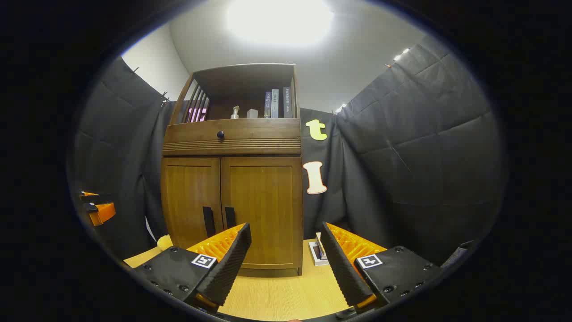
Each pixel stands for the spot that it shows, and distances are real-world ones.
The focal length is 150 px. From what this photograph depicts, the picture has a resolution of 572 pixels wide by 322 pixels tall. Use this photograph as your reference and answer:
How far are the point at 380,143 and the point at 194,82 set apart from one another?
127.7cm

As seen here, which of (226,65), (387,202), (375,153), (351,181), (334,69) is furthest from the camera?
(334,69)

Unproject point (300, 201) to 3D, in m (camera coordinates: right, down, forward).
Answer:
(0.042, 0.138, 0.455)

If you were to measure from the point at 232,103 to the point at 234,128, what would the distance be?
0.513m

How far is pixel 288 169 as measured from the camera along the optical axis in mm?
469

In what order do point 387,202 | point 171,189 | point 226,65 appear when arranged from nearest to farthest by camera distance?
1. point 171,189
2. point 226,65
3. point 387,202

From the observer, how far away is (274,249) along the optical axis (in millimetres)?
434

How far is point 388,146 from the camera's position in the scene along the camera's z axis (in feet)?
2.372

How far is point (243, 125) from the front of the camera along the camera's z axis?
47.9cm

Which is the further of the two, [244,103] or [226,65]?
[244,103]

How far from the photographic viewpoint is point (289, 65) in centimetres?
59.0

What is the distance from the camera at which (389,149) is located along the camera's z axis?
2.351ft

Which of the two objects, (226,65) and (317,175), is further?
(317,175)

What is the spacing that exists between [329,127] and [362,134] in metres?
0.482

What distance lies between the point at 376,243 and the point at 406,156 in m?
0.677

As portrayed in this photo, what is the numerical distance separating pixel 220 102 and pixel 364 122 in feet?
3.520

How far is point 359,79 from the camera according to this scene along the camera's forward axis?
1.518 metres

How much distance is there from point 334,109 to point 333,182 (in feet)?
3.494

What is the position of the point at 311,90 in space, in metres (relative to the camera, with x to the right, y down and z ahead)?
(0.312, -1.068, 1.593)

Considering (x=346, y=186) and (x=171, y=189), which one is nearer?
(x=171, y=189)

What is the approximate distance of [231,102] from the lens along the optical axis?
835 mm

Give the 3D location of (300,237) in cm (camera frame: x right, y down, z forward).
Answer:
(4.7, 29.0, 44.3)

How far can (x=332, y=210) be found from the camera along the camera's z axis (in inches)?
44.69
